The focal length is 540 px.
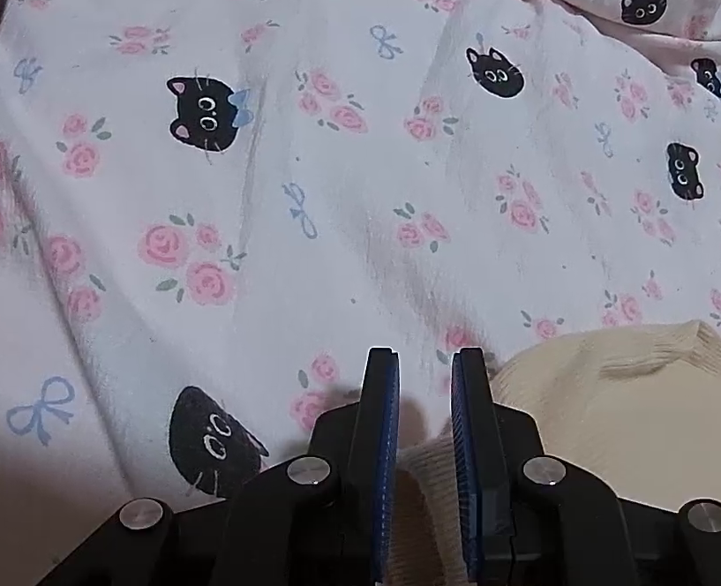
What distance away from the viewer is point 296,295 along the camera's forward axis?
151 millimetres

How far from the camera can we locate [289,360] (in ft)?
0.469

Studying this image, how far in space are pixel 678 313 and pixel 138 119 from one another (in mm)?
229

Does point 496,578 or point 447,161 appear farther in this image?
point 447,161

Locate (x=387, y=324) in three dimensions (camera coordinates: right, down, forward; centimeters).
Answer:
(0.8, 0.9, 15.8)

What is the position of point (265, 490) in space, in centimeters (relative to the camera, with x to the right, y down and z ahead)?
(-1.5, 3.0, 7.9)

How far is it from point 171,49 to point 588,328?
0.183 m

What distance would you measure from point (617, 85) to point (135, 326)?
26.0cm

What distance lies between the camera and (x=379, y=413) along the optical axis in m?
0.100

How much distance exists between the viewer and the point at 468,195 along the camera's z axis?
189 mm

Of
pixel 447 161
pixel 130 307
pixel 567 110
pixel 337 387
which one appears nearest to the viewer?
pixel 130 307

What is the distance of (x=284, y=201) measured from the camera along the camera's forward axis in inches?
6.41

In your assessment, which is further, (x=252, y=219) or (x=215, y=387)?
(x=252, y=219)

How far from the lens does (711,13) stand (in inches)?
10.14

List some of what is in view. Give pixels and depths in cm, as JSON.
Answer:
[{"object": "cream knit sweater", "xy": [679, 427], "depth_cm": 16.4}, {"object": "pink duvet", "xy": [326, 74], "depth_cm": 19.5}]

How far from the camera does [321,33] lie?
20.2 centimetres

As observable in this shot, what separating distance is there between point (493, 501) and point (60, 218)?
110mm

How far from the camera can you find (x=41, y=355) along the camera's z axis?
0.372ft
